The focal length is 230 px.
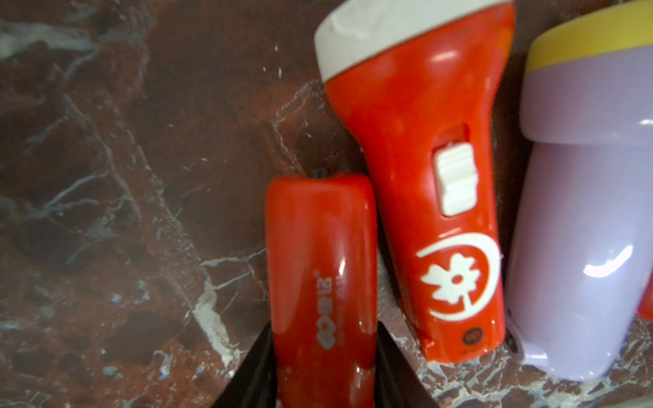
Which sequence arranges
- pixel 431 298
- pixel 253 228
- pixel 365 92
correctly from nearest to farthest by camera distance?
pixel 365 92
pixel 431 298
pixel 253 228

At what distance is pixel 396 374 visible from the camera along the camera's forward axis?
0.07 m

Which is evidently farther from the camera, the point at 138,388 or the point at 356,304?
the point at 138,388

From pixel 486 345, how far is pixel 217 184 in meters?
0.12

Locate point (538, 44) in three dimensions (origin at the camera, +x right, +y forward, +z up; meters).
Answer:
(0.072, 0.077, 0.050)

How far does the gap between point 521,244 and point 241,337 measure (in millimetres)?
129

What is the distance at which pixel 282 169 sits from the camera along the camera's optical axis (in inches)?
3.70

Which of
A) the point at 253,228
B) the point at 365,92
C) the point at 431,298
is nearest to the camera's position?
the point at 365,92

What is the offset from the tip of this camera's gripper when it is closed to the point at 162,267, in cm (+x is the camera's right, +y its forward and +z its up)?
(-7.1, 0.4, 2.4)

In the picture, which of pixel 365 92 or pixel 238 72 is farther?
pixel 238 72

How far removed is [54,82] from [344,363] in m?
0.13

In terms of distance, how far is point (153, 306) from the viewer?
103 millimetres

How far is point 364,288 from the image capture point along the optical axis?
0.07m

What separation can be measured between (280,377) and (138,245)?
7.7 centimetres

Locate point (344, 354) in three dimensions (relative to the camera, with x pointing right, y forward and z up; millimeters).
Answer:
(6, 69, -43)

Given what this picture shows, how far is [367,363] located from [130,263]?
10.3 cm

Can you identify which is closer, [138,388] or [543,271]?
[543,271]

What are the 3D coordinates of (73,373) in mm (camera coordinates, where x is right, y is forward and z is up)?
(-119, 108, -76)

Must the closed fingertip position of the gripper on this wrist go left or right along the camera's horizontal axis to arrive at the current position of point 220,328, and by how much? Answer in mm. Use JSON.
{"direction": "left", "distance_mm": 50}

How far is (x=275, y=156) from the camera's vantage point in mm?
93

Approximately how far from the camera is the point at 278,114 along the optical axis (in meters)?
0.09

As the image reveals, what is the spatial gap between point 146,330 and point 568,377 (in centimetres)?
18.1

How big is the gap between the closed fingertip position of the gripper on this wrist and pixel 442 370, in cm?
8.0

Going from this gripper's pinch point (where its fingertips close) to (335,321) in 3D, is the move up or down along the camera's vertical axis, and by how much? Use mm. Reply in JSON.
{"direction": "up", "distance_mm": 18}

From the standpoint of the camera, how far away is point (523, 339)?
94mm

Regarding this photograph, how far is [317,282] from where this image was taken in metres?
0.07

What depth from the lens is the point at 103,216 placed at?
9.2 centimetres
